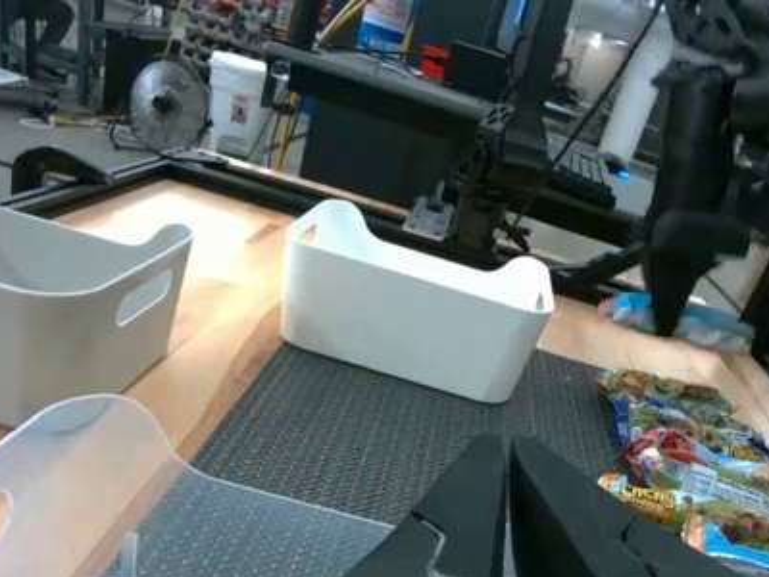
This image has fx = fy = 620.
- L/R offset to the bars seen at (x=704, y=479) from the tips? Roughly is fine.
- Right: 15 centimetres
